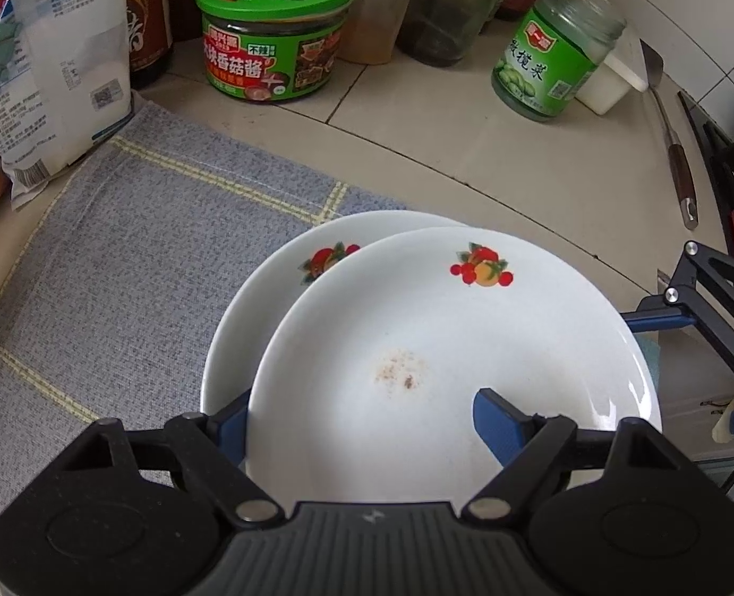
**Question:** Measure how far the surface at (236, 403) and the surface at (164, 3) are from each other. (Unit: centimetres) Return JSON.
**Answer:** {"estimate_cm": 25.1}

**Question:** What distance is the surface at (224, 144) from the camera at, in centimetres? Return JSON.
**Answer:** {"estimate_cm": 21.4}

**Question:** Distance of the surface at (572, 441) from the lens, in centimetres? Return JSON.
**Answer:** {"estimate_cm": 8.5}

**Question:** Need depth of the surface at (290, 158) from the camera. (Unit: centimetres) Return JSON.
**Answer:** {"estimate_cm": 22.5}

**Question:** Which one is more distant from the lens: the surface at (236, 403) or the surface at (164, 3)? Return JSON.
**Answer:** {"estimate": "surface at (164, 3)"}

